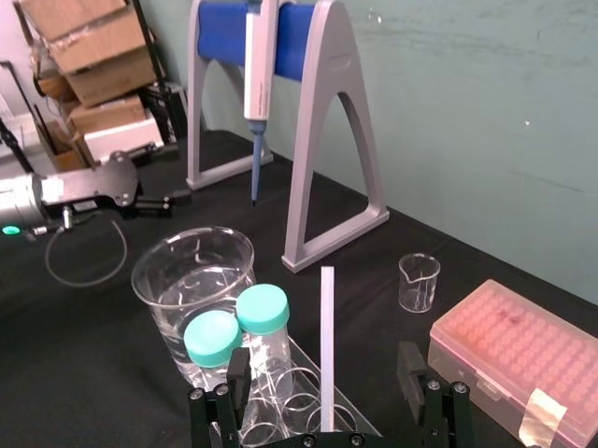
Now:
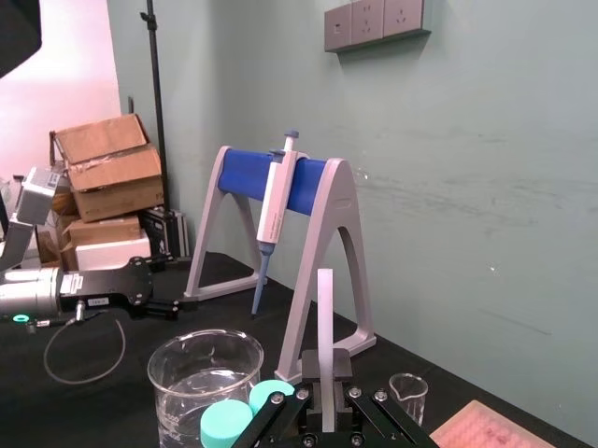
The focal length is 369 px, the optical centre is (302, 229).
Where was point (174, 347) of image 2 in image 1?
[162, 251]
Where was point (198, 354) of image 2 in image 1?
[189, 253]
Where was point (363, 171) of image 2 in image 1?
[374, 12]
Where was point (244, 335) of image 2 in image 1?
[232, 231]
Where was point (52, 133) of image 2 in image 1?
[17, 5]
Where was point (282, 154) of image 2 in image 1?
[259, 1]
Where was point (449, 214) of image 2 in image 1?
[480, 58]
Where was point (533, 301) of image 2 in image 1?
[572, 158]
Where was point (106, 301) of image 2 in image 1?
[93, 204]
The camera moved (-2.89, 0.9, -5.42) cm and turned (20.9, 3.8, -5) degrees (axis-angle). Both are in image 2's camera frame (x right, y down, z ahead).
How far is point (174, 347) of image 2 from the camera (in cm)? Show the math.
Same point in image 1: (162, 251)
Lens distortion: small
With the camera's turn undone = (162, 251) rotated by (-20.9, -3.8, 5) degrees = (111, 383)
Shift in x = 111 − 174 = -63 px
Pixels from centre = 111 − 302 = -191 px
Depth = (focal length × move right − pixels from centre × move ahead) ÷ shift = (369 × (-2.89) − (-191) × (-5.42)) ÷ (-63) = (-1066.41 − 1035.22) ÷ (-63) = -2101.63 ÷ (-63) = 33.4 cm
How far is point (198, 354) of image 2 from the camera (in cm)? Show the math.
Same point in image 1: (189, 253)
Lens distortion: small
With the camera's turn undone = (189, 253) rotated by (-20.9, -3.8, 5) degrees = (141, 388)
Shift in x = 141 − 198 = -57 px
Pixels from centre = 141 − 302 = -161 px
Depth = (focal length × move right − pixels from centre × move ahead) ÷ shift = (369 × (-2.89) − (-161) × (-5.42)) ÷ (-57) = (-1066.41 − 872.62) ÷ (-57) = -1939.03 ÷ (-57) = 34.0 cm
